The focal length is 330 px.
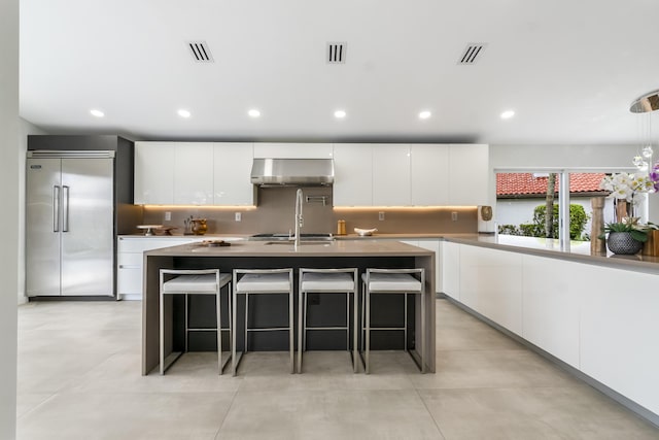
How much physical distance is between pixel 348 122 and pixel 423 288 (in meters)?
2.75

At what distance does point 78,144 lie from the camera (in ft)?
14.4

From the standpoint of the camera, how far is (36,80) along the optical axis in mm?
3480

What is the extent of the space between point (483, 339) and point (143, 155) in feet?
15.8

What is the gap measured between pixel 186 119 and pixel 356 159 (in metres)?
2.33

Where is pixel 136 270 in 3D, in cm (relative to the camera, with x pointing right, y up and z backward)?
(-259, -68, -447)

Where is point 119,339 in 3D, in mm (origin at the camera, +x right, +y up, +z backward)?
(-1890, -1077, -3002)

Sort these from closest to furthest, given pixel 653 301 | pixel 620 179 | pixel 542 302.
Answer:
1. pixel 653 301
2. pixel 620 179
3. pixel 542 302

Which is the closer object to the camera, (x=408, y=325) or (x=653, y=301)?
(x=653, y=301)

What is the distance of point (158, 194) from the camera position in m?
4.75

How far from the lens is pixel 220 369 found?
90.4 inches

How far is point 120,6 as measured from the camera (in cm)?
241

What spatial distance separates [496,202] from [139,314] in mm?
5216

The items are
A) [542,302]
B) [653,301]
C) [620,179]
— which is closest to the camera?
[653,301]

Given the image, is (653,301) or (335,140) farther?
(335,140)

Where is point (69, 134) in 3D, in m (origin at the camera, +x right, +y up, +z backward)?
(-3.80, 1.25, -4.86)

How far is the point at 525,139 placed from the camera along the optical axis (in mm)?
5012

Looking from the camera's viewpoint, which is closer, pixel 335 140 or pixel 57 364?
pixel 57 364

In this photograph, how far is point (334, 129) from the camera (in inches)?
183

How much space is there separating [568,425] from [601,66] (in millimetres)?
3123

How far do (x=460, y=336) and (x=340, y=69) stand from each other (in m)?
2.75

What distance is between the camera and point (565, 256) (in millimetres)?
2168

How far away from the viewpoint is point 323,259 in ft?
8.95
